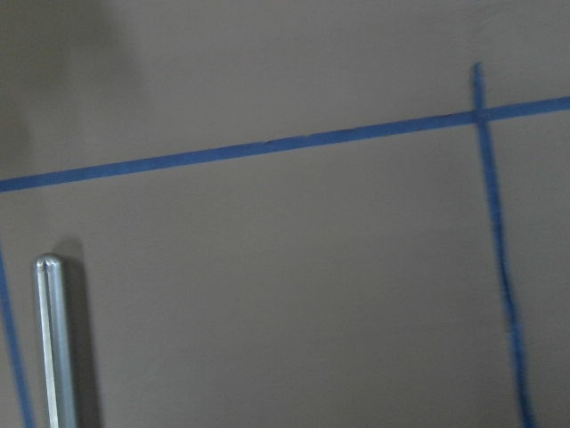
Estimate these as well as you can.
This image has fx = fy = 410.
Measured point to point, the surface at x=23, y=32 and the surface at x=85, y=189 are 5.2 inches apart.
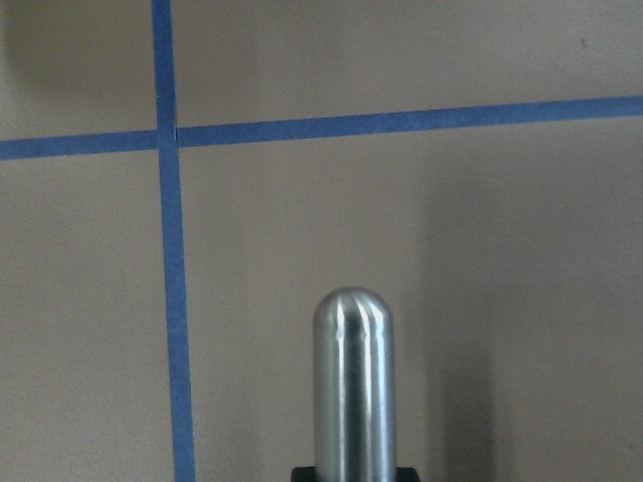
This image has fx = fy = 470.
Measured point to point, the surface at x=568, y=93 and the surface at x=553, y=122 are 0.6 inches apart.
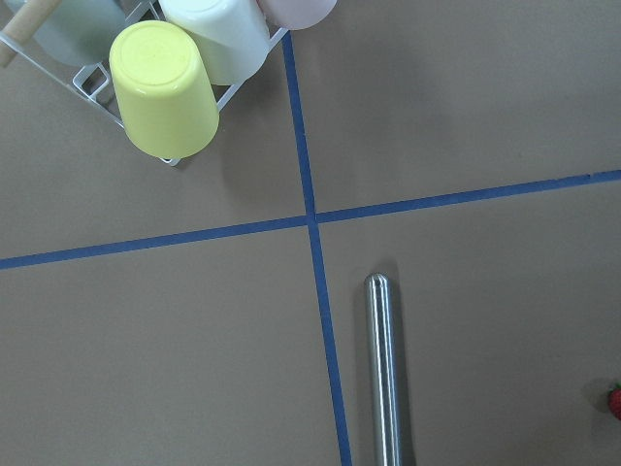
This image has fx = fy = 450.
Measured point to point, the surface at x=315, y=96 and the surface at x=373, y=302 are 8.2 inches apart.
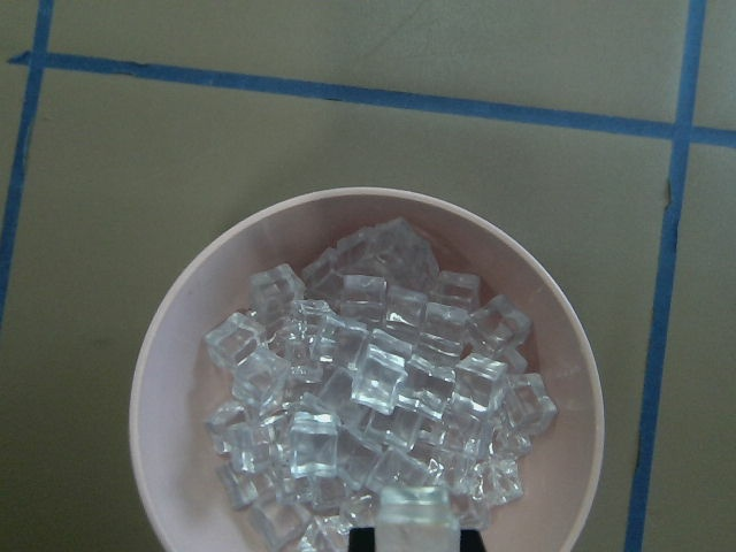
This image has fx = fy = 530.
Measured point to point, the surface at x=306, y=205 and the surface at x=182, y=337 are 3.5 inches apart.
